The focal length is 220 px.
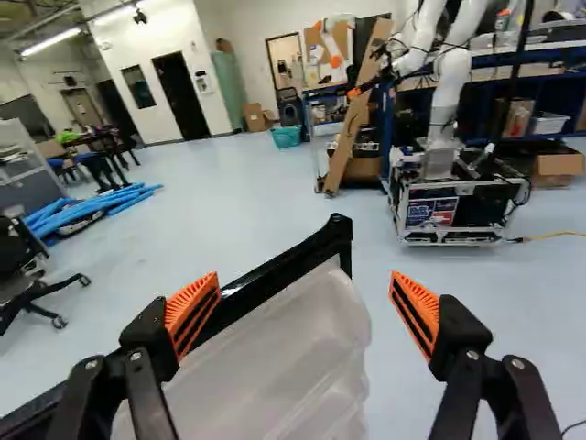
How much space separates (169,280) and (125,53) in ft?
23.023

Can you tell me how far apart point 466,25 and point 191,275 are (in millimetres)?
1969

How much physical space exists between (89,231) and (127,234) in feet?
1.964

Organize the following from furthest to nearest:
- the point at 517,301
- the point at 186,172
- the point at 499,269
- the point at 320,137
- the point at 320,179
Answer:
the point at 320,137, the point at 186,172, the point at 320,179, the point at 499,269, the point at 517,301

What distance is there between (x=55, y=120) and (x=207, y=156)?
523.3 cm

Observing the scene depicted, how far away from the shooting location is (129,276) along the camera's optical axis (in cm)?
153.1

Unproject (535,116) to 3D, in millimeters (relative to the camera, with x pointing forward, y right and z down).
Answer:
(1562, 1729, -828)

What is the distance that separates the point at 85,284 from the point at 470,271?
245.2cm

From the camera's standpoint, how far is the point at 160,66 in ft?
17.501

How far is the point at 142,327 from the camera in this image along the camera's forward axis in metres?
0.112

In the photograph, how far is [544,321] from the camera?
89.2 cm

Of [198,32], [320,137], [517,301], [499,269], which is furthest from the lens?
[198,32]

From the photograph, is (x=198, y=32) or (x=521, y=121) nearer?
(x=521, y=121)

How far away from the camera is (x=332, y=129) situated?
13.301 ft

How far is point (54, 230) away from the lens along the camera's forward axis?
7.276ft

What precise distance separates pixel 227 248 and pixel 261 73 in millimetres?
5673

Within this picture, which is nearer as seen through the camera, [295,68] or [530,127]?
[530,127]

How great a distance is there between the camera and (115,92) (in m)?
6.030

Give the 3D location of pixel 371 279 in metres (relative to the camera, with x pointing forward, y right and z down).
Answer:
(1.219, 0.386, 0.282)

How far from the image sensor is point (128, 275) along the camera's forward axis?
1.541 meters

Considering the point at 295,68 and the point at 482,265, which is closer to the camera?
the point at 482,265

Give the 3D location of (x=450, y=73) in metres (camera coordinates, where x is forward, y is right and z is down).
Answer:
(0.983, 0.681, -0.707)

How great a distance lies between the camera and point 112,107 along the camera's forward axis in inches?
247.07
